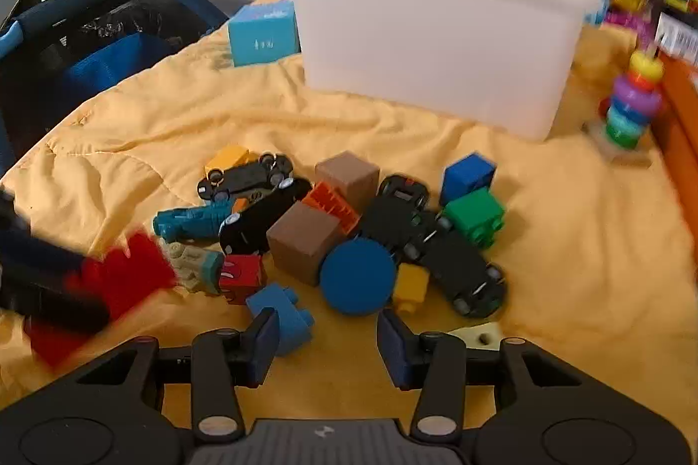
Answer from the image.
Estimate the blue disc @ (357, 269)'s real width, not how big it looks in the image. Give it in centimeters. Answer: 4 centimeters
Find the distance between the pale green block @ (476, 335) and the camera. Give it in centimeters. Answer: 15 centimeters
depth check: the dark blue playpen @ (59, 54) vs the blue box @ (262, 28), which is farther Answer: The dark blue playpen
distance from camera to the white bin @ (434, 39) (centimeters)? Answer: 26 centimeters
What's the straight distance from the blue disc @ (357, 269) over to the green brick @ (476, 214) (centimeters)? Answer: 7 centimeters
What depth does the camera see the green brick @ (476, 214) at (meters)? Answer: 0.19 meters
